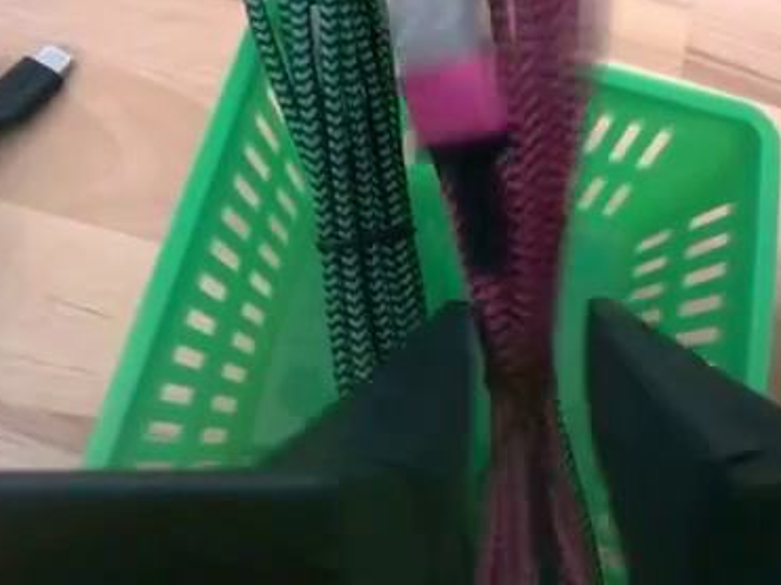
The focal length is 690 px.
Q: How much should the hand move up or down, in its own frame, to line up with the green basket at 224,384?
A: 1.1 inches down.
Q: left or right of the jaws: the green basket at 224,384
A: left
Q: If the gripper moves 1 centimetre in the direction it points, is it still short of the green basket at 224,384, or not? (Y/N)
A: Y.
